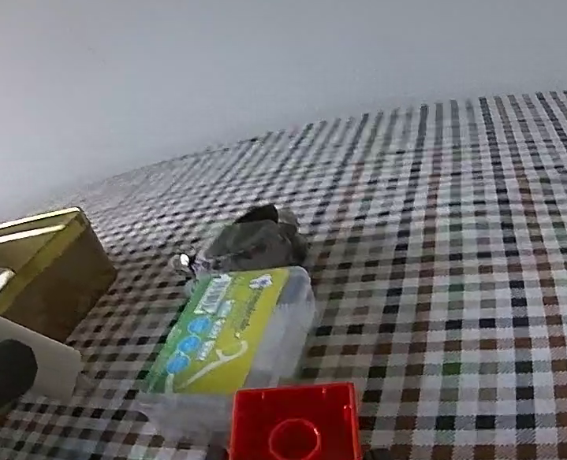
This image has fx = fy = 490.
Q: In this picture, how far from the camera is point (550, 187)?
A: 24.9 cm
Q: Can you tell how much farther the camera is from point (295, 110) than from point (535, 391)?
A: 33.8 cm
Q: Does point (442, 391) sit beyond the 8 cm mark from the camera? (yes/no)
A: Yes
Q: I need to know: is point (442, 432) nearer the camera than point (415, 31) is? (yes/no)
A: Yes
Q: How far is point (244, 122) from me, looking through this camera?
A: 50.4 cm
